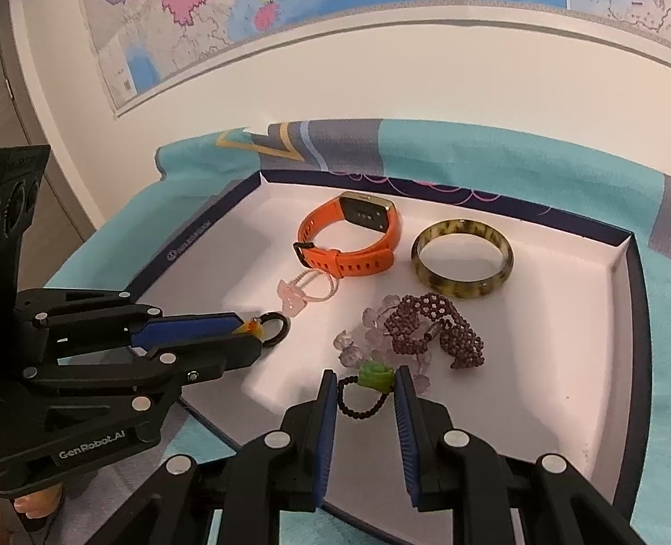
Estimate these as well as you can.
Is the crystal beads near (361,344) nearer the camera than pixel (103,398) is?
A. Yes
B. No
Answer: B
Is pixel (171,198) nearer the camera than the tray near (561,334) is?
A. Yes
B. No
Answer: B
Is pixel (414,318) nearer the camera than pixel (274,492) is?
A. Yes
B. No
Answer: B
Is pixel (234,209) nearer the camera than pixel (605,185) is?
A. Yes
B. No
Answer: B
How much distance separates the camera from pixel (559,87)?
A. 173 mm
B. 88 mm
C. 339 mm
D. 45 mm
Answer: A
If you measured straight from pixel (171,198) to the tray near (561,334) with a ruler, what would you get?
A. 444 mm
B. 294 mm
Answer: A
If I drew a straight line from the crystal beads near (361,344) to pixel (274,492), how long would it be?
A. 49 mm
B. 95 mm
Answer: B
